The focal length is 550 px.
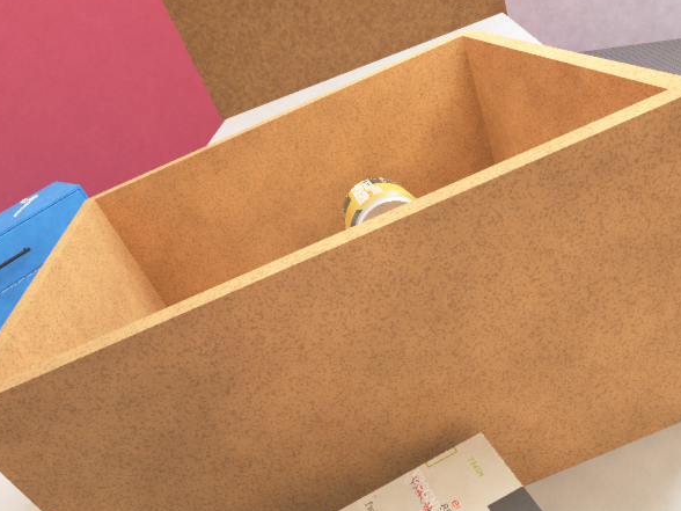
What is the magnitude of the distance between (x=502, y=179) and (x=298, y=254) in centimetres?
10.4

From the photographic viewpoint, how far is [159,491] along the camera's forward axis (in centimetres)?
31.3

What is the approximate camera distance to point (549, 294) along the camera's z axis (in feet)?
0.977

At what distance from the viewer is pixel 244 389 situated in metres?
0.291

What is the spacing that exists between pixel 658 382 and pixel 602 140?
17.2cm

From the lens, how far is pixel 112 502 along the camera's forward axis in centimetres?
31.1

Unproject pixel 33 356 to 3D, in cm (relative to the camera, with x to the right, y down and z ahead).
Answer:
(-18.7, 6.1, 33.4)

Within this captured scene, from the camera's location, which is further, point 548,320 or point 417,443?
point 417,443

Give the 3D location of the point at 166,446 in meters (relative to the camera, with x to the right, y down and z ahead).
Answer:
(-0.095, 0.104, 0.299)

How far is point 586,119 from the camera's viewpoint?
358mm

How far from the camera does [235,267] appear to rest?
1.892ft

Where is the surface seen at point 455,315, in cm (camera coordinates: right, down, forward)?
(6.1, 3.2, 29.3)

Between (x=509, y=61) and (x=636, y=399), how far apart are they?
26.3 cm

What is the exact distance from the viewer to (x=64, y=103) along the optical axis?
8.196 ft

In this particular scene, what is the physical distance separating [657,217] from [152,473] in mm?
304

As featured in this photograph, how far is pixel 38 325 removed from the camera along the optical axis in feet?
1.159

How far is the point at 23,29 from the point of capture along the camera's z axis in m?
2.356

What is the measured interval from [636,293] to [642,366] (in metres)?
0.056

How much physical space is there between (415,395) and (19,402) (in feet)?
0.675
